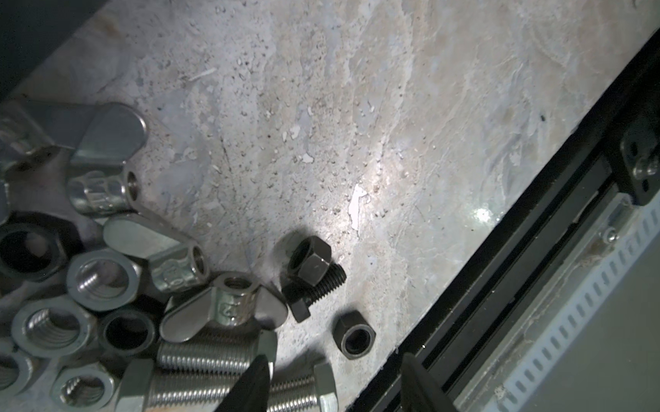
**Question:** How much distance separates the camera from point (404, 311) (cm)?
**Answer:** It's about 16.0 centimetres away.

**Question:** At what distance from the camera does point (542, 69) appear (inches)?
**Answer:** About 6.3 inches.

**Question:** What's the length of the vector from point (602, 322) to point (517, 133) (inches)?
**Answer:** That's roughly 7.6 inches.

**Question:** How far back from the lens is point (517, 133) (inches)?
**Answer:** Around 6.4 inches.

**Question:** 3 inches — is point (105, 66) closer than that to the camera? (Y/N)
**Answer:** N

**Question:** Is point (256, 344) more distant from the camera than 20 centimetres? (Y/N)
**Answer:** N

